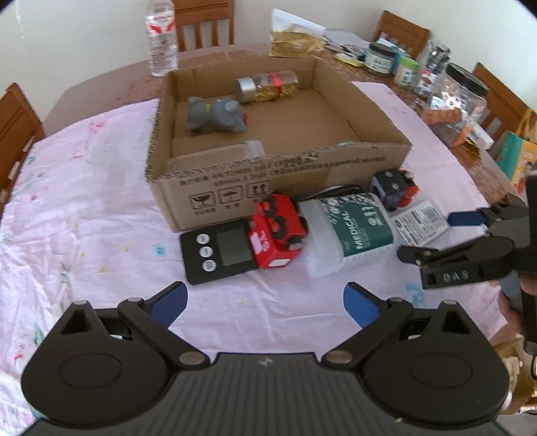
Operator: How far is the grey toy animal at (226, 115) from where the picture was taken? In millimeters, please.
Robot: Roughly 263 millimeters.
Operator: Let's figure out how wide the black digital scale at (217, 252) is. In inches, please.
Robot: Roughly 2.4 inches.
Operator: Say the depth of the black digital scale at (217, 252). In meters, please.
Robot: Roughly 0.217 meters.
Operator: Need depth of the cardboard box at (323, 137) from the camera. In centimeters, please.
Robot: Roughly 30.1 centimeters.
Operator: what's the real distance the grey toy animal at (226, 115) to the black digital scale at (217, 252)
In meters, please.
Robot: Roughly 0.155 meters.
